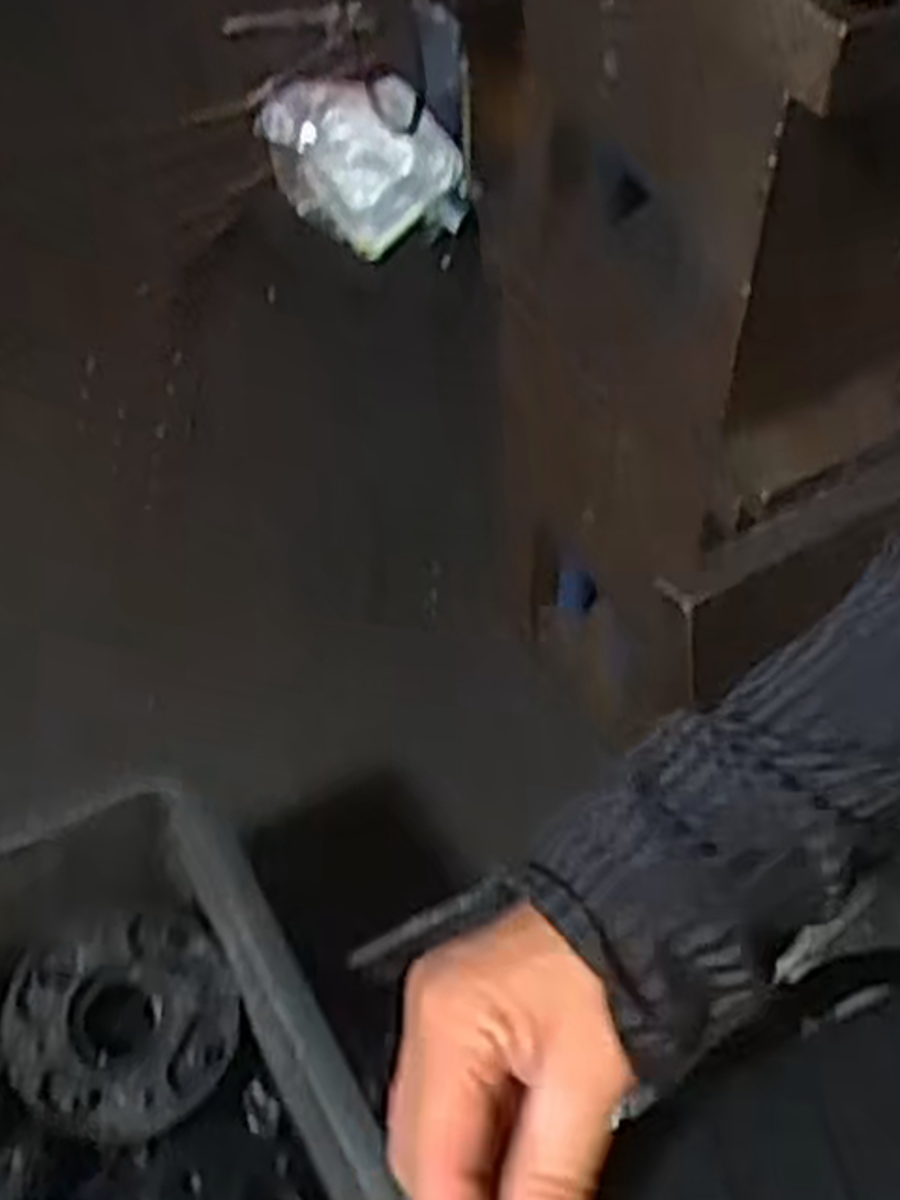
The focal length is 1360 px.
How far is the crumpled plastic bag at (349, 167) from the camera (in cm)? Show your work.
Edge pixels: (271, 167), (464, 167)
True size ≈ 16.6 cm
Apparent size = 464 - 271 = 193 px
Depth = focal length × true size / apparent size = 1360 × 16.6 / 193 = 117.0 cm
